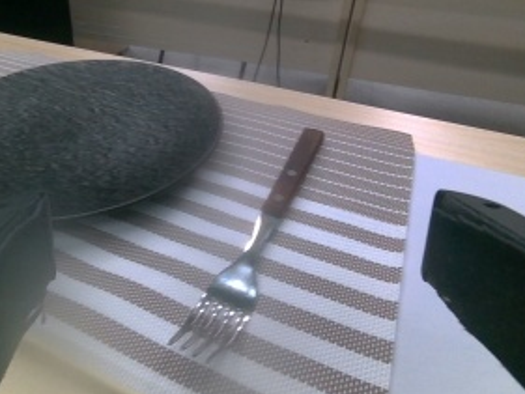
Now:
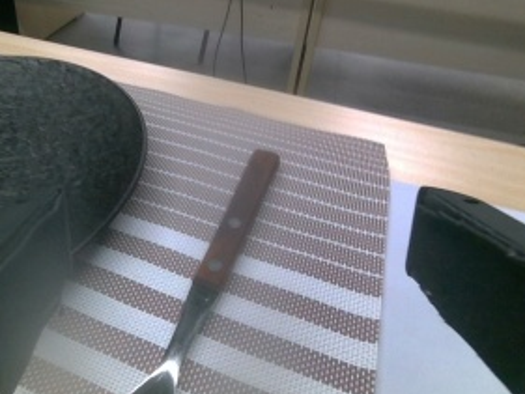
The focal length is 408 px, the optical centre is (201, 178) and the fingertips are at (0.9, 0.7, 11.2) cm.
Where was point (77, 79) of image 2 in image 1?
[161, 76]
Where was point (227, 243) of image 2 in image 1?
[286, 185]
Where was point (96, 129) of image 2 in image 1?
[180, 110]
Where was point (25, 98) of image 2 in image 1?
[121, 90]
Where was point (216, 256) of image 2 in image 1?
[279, 192]
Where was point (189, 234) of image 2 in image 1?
[256, 182]
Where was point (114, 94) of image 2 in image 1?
[193, 85]
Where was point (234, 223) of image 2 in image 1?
[291, 172]
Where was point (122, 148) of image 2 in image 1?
[203, 122]
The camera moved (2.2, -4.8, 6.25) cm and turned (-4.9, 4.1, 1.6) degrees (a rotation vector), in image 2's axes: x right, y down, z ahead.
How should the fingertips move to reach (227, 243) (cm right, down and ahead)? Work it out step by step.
Same point in image 1: (286, 185)
Lens distortion: small
Corrected for the turn = (286, 185) rotated by (4.9, -4.1, -1.6) degrees = (256, 148)
Parallax in y = 148 - 243 = -95 px
Pixels from centre = 148 - 178 = -30 px
Depth = (focal length * move down - pixels from centre * move ahead) / parallax = (408 * (-4.8) - (-30) * 6.25) / (-95) = (-1958.4 - (-187.5)) / (-95) = -1770.9 / (-95) = 18.6 cm
Right of the camera = (x - centre x) * depth / focal length = (227 - 201) * 18.6 / 408 = 1.2 cm
Down from the camera = (y - centre y) * depth / focal length = (243 - 178) * 18.6 / 408 = 3.0 cm
From the fingertips = (right, down, depth) - fingertips = (1.2, 3.0, 18.6) - (0.9, 0.7, 11.2) = (0.3, 2.3, 7.4) cm
Between the fingers? no
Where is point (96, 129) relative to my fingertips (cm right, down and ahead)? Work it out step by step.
Same point in image 1: (180, 110)
Lens distortion: small
Corrected for the turn = (180, 110) rotated by (4.9, -4.1, -1.6) degrees = (147, 74)
Parallax in y = 74 - 129 = -55 px
Pixels from centre = 74 - 178 = -104 px
Depth = (focal length * move down - pixels from centre * move ahead) / parallax = (408 * (-4.8) - (-104) * 6.25) / (-55) = (-1958.4 - (-650)) / (-55) = -1308.4 / (-55) = 23.8 cm
Right of the camera = (x - centre x) * depth / focal length = (96 - 201) * 23.8 / 408 = -6.1 cm
Down from the camera = (y - centre y) * depth / focal length = (129 - 178) * 23.8 / 408 = -2.9 cm
From the fingertips = (right, down, depth) - fingertips = (-6.1, -2.9, 23.8) - (0.9, 0.7, 11.2) = (-7.0, -3.6, 12.6) cm
Between the fingers? no
